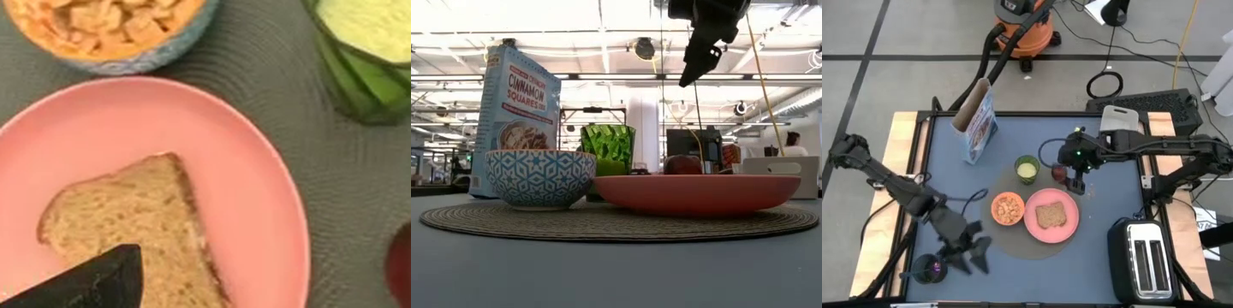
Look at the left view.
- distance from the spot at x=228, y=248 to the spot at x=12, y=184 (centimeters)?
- ~12.6 centimeters
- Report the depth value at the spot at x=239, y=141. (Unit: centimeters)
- That's 28.8 centimeters.
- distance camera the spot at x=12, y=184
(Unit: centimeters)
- 30.8 centimeters.
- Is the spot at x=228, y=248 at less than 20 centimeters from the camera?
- No.
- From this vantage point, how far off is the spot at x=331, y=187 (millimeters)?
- That's 291 millimeters.
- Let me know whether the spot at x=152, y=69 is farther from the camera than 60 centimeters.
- No.
